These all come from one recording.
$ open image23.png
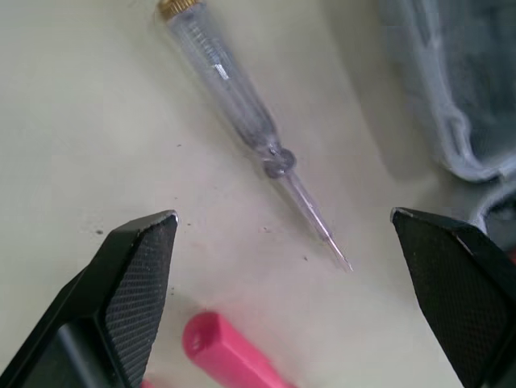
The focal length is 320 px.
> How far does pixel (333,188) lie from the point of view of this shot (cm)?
14.4 cm
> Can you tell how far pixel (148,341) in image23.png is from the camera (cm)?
7.5 cm
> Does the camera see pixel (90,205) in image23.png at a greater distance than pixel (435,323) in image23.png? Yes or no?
Yes
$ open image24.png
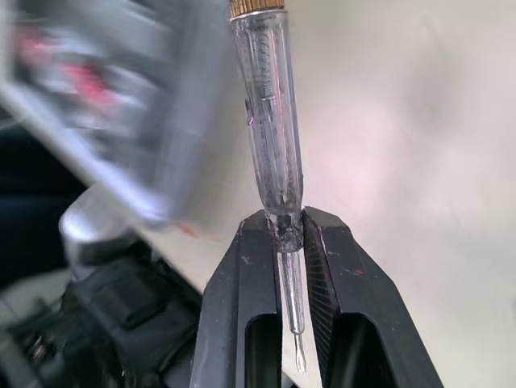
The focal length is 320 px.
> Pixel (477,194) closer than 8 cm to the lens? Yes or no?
No
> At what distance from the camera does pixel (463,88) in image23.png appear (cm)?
11.7 cm
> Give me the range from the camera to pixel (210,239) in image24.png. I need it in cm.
18.2 cm
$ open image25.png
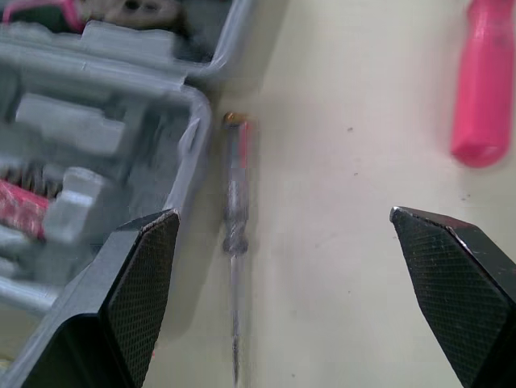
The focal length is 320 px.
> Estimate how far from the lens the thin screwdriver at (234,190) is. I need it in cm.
16.7 cm
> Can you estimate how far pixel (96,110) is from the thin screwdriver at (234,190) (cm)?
7.7 cm
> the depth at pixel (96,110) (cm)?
15.0 cm
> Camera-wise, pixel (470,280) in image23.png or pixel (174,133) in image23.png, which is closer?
Pixel (470,280) in image23.png
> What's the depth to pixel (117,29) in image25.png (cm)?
15.2 cm
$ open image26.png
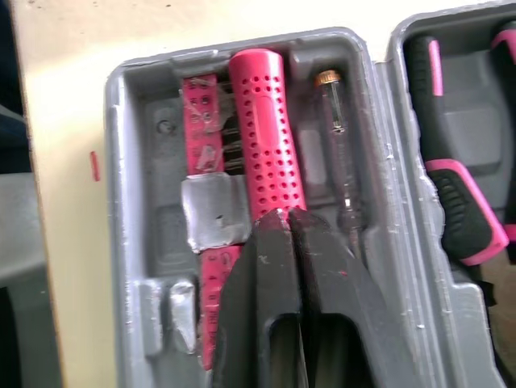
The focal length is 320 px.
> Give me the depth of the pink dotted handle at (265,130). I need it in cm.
11.9 cm
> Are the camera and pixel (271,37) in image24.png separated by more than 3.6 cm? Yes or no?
Yes
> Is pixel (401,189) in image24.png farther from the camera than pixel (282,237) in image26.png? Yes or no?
Yes
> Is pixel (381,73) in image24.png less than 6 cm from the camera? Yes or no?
No
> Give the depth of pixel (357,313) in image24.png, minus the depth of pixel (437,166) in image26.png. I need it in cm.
-6.5 cm
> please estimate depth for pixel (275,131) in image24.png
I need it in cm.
8.0 cm
